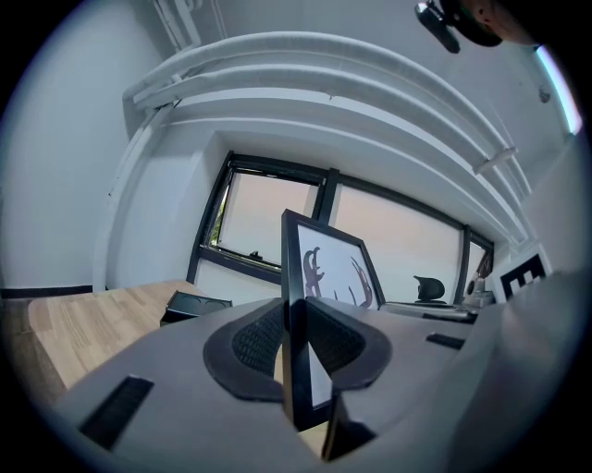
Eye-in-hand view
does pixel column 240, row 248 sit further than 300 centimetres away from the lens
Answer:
no
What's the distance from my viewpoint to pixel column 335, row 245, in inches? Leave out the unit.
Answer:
6.6
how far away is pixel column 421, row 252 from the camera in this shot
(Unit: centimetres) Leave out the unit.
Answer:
102.7
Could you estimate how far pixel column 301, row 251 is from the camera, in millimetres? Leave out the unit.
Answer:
139
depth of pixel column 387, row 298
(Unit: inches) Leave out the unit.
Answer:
38.6
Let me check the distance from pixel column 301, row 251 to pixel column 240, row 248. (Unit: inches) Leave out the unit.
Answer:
44.8
